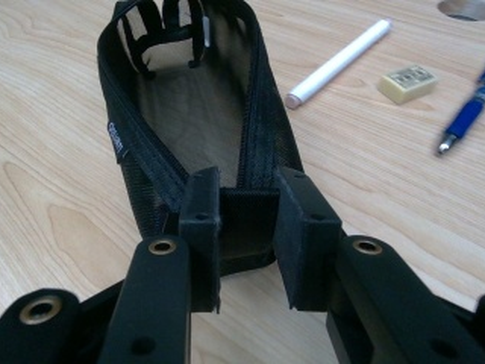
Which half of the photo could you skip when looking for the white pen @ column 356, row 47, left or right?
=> Left
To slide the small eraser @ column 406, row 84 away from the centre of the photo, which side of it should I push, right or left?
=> Left
